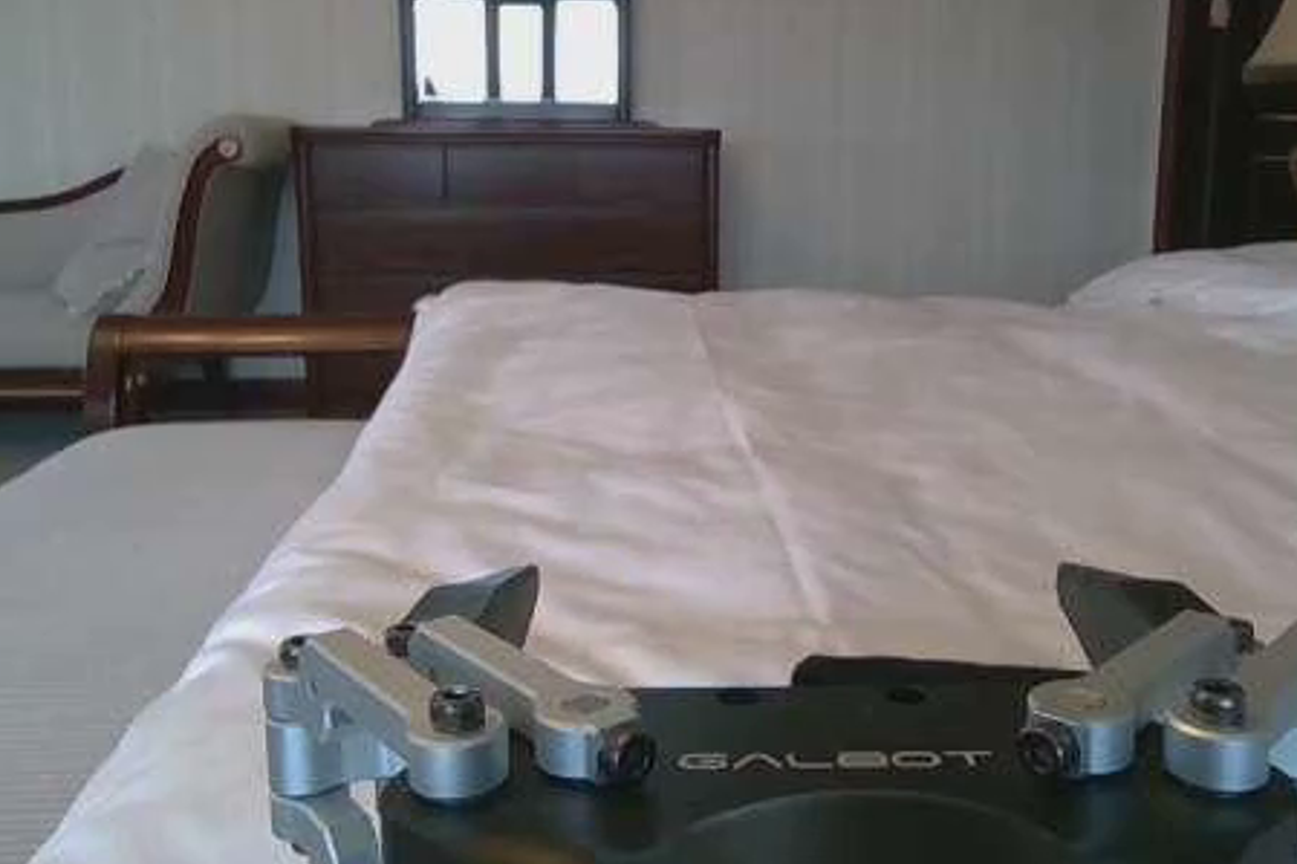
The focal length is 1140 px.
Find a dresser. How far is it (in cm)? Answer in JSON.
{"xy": [408, 209], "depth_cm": 308.1}
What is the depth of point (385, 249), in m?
3.086
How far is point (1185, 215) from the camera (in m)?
3.787
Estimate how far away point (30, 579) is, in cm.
103.8
